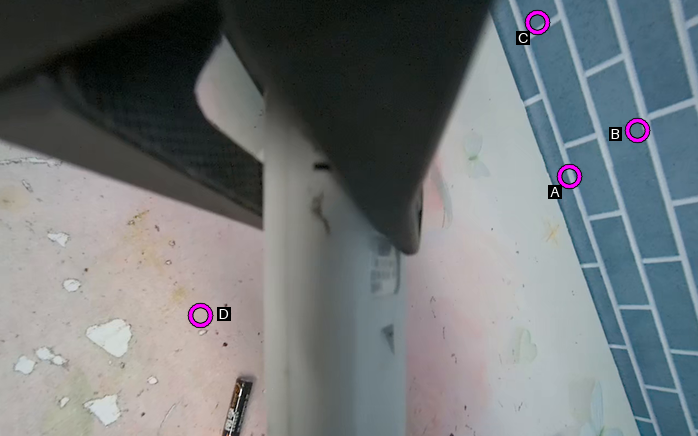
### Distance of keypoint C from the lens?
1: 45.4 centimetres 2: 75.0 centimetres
1

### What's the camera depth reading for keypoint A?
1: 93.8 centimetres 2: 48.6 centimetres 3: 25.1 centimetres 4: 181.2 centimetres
2

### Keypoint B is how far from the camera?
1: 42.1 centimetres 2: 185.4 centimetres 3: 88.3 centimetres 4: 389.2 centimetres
1

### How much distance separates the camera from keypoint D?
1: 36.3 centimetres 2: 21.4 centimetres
2

